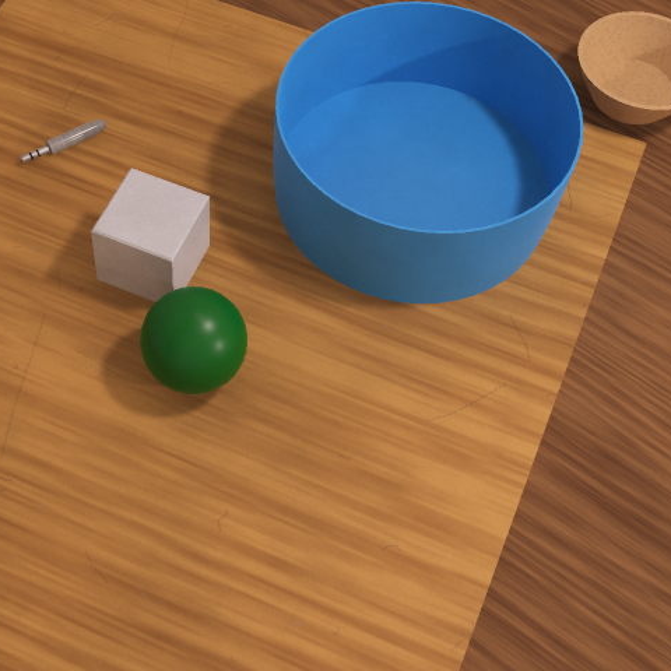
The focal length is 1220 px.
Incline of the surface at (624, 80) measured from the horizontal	0 degrees
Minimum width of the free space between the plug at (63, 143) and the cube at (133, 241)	5.0 centimetres
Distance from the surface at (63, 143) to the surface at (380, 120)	14.7 centimetres
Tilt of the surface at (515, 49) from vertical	0 degrees
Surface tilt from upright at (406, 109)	90 degrees
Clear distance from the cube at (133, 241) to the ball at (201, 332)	0.8 centimetres
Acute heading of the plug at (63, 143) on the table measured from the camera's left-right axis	34 degrees
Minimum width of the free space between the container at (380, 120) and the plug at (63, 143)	8.1 centimetres
